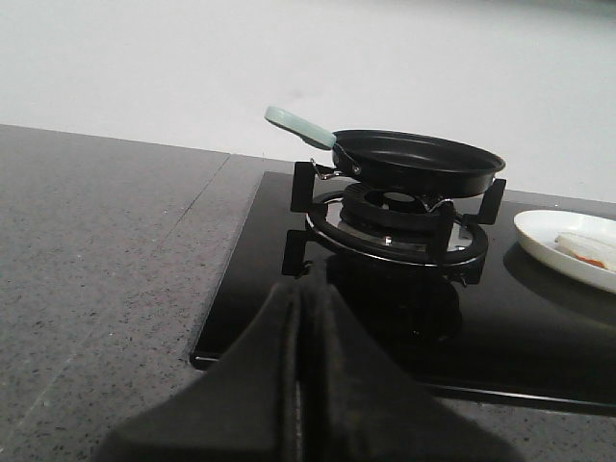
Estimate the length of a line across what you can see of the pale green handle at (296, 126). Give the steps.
Physical size ~ 6.1 cm
Endpoints: (266, 112), (333, 144)
Apparent size = sqrt((333 - 266)**2 + (144 - 112)**2) = 74 px
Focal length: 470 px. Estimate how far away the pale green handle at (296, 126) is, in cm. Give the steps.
Distance = focal length * physical size / apparent size = 470 * 6.1 / 74 = 38.7 cm
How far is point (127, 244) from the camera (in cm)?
37.8
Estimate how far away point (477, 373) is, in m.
0.269
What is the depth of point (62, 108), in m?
0.706
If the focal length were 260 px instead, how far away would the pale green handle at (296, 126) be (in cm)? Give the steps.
Distance = focal length * physical size / apparent size = 260 * 6.1 / 74 = 21.4 cm
